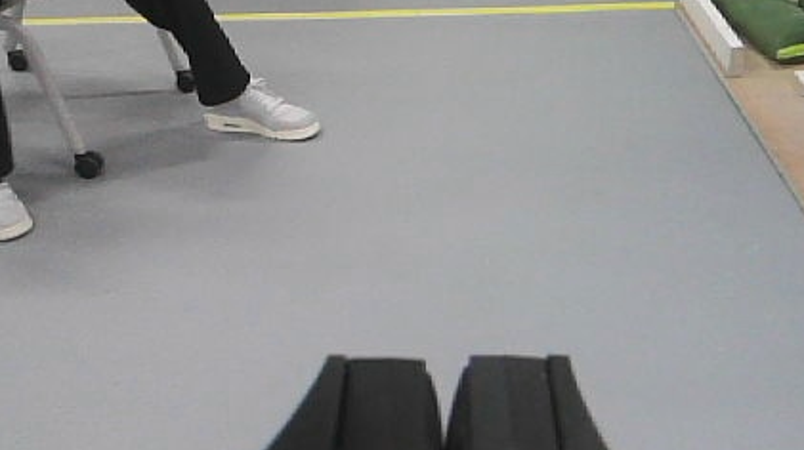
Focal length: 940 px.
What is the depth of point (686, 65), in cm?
239.8
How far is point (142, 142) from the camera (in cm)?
213.9
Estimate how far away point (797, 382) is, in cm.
140.2
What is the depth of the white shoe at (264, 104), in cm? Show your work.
Real span ≈ 10.7 cm
Opposite edges: (260, 134), (267, 87)
Apparent span = √((267 - 260)² + (134 - 87)²) = 48 px
Depth = focal length × real span / apparent span = 940 × 10.7 / 48 = 209.5 cm
